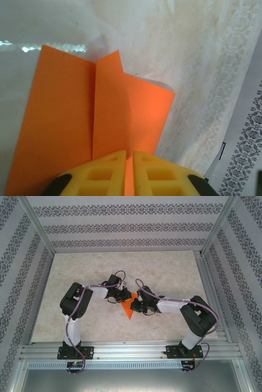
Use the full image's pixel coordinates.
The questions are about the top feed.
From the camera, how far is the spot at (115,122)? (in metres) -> ~0.079m.
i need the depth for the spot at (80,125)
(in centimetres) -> ~6.6cm.
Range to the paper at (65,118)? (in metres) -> ~0.060m.
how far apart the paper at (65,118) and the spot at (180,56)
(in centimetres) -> ~8.9cm.
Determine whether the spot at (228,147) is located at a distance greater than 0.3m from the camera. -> Yep.
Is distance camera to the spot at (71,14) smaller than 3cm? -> Nope.
